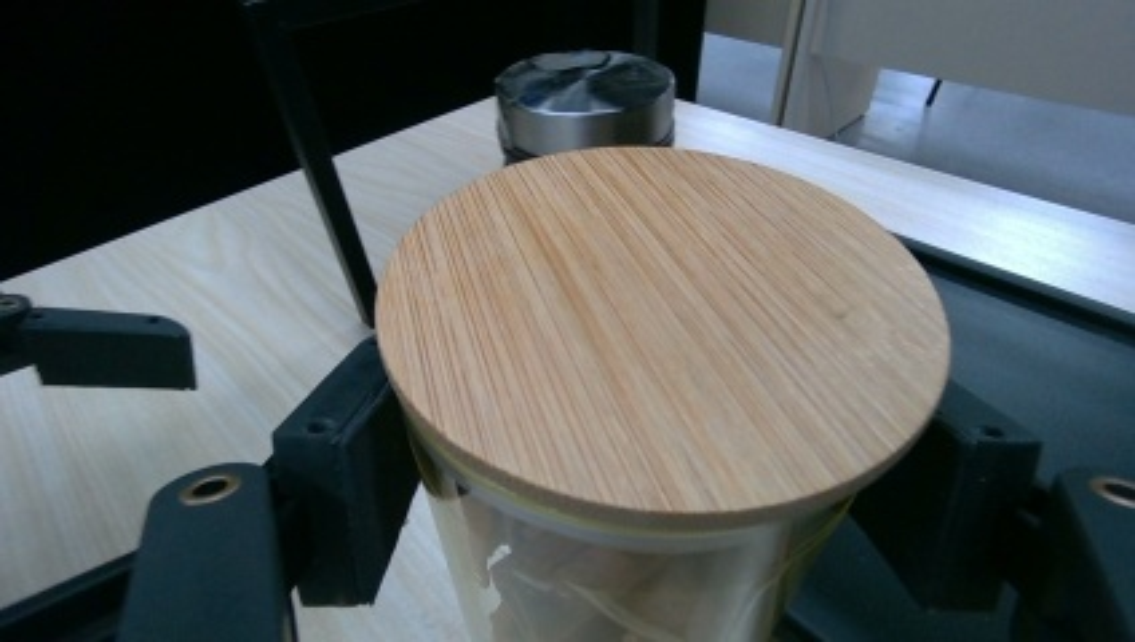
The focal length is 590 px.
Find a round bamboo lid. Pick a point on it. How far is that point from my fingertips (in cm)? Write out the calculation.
Where the fingertips would meet: at (613, 356), depth ≈ 11.2 cm
Round bamboo lid: at (665, 338), depth ≈ 6.8 cm
Forward = object depth - fingertip depth = 6.8 - 11.2 = -4.4 cm
Right of the fingertips ≈ 0.3 cm
Down from the fingertips ≈ -0.5 cm
Total distance = √(forward² + right² + down²) = √((-4.4)² + 0.3² + (-0.5)²) = 4.4 cm
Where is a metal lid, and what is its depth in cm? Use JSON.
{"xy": [582, 100], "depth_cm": 16.2}
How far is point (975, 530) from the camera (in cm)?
6.9
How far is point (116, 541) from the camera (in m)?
0.197
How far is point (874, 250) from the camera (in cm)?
7.9
